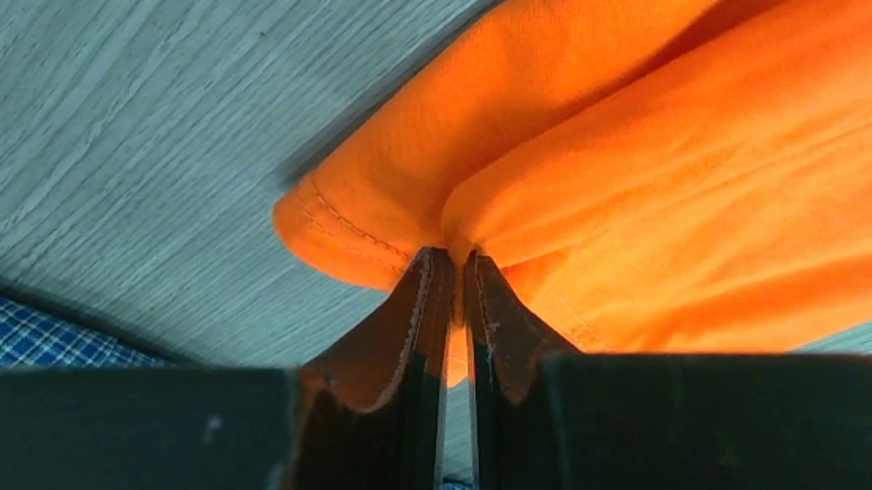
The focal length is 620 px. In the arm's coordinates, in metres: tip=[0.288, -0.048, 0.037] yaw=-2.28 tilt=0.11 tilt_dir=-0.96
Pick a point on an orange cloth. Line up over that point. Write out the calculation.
Orange cloth: pixel (700, 139)
Where the gripper would land: (454, 219)
Error right in the picture ≈ 0.054 m
Error up in the picture ≈ 0.031 m
Picture right, in the arm's axes = (cos(yaw), sin(yaw)) = (cos(-2.28), sin(-2.28)) = (-0.651, -0.759)
Picture up, in the arm's axes = (-sin(yaw), cos(yaw)) = (0.759, -0.651)
Move = error right × picture right + error up × picture up = 0.054 × (-0.651, -0.759) + 0.031 × (0.759, -0.651) = (-0.012, -0.061) m
Target = tip + move = (0.288, -0.048) + (-0.012, -0.061) = (0.276, -0.109) m
Length of the move = √((-0.012)² + (-0.061)²) = 0.062 m
Lined up already (within 0.02 m)? 0.062 ≥ 0.02, so no
